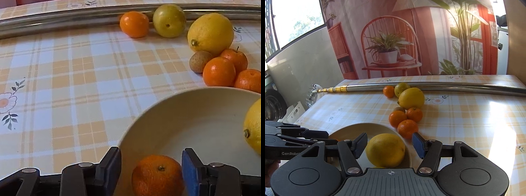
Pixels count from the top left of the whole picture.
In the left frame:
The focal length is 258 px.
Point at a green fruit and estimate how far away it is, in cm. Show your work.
Location: (169, 20)
Edges: (152, 21), (186, 21)
Size in the image = 186 - 152 = 34 px
True size ≈ 4.5 cm
Depth = focal length * true size / size in the image = 258 * 4.5 / 34 = 34.1 cm
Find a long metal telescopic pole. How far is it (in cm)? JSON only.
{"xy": [86, 20], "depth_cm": 34.6}
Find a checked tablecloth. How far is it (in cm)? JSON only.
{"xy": [35, 83], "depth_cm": 26.7}
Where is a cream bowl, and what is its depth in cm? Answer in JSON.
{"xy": [189, 121], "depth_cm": 22.8}
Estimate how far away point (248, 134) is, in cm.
19.6
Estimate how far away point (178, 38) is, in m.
0.351
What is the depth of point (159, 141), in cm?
20.9
